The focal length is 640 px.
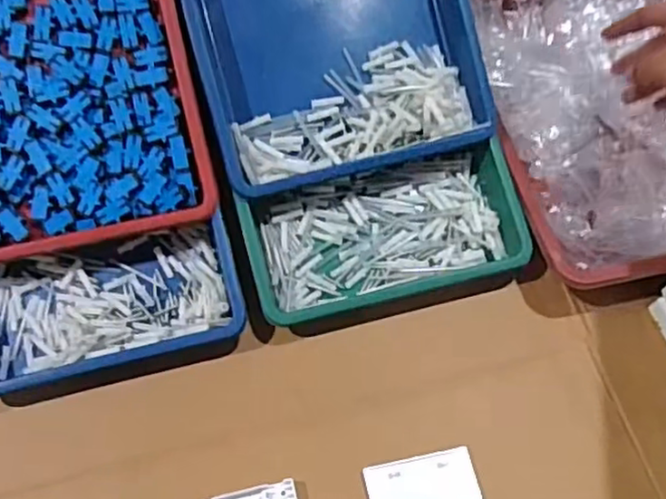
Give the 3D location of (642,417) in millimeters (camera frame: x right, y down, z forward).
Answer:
(252, 140, 524)

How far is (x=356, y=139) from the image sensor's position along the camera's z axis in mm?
589

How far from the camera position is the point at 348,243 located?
581 mm

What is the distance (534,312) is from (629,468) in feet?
0.48

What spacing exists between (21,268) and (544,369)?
0.46m

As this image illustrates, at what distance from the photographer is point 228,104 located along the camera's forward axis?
583mm

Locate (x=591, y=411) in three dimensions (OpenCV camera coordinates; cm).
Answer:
(21.2, 13.6, 52.8)

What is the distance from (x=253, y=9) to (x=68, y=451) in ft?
1.37

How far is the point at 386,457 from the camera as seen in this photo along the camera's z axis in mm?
508

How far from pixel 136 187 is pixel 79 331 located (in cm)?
13.5

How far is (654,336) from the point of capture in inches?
22.10

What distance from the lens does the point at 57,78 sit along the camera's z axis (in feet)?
1.83

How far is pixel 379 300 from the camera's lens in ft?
1.87

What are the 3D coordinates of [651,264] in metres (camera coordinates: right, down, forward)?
(0.258, 0.015, 0.537)

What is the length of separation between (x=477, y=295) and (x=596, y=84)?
9.22 inches

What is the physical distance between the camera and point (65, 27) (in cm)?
56.9

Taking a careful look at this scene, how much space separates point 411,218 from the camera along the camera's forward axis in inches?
23.27

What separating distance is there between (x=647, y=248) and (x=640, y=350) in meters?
0.09
